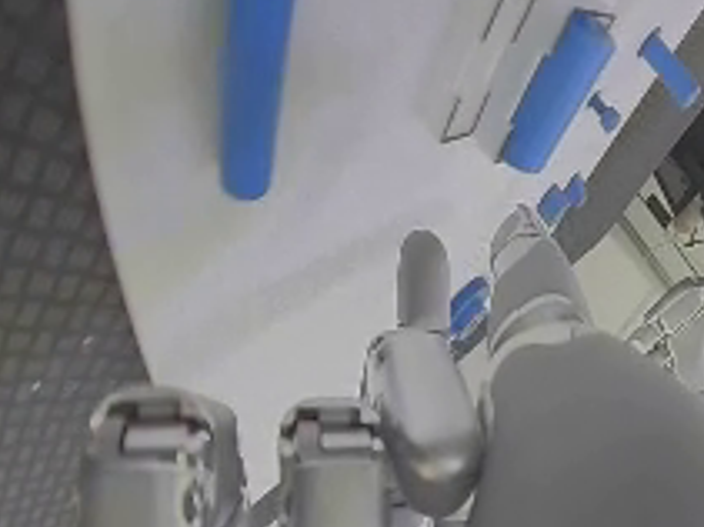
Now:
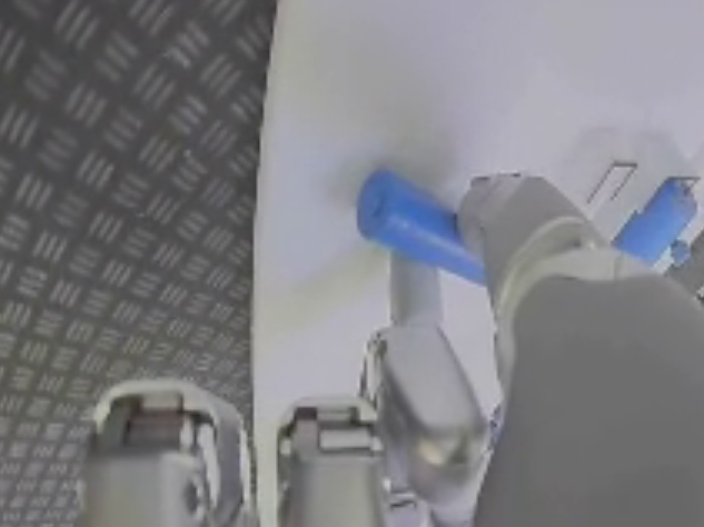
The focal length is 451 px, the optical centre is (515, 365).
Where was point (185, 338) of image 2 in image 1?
[42, 256]
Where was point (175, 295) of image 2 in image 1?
[20, 202]
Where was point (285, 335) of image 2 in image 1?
[156, 237]
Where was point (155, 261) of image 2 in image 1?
out of view
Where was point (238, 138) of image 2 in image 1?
out of view
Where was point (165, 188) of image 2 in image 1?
out of view
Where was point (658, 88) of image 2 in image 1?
out of view
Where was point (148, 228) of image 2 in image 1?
out of view
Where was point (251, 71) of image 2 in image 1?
out of view
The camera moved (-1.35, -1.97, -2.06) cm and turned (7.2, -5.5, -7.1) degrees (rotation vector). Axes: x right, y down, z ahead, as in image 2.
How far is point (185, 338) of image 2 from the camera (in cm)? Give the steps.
Match in image 1: (42, 256)
Lens distortion: too large to triangulate
Estimated depth ≈ 11.0 cm
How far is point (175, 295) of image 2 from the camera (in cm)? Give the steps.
Match in image 1: (20, 202)
Lens distortion: too large to triangulate
Estimated depth ≈ 9.8 cm
